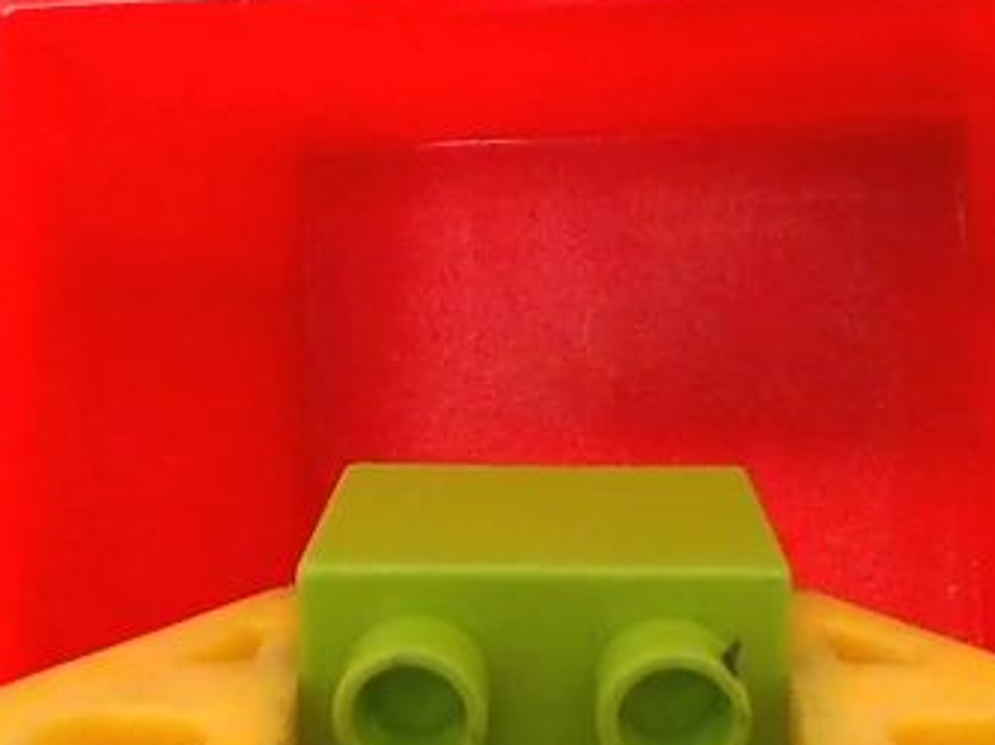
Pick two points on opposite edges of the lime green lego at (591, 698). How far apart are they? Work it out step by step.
Real size ≈ 3.1 cm
Edges: (299, 698), (790, 698)
Size in the image = 790 - 299 = 491 px
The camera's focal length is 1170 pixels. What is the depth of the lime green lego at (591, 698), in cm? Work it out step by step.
Depth = focal length · real size / size in the image = 1170 · 3.1 / 491 = 7.4 cm
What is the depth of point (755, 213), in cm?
17.0
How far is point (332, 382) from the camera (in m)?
0.18
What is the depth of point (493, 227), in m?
0.18
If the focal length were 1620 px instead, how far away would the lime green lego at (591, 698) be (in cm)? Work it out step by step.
Depth = focal length · real size / size in the image = 1620 · 3.1 / 491 = 10.2 cm
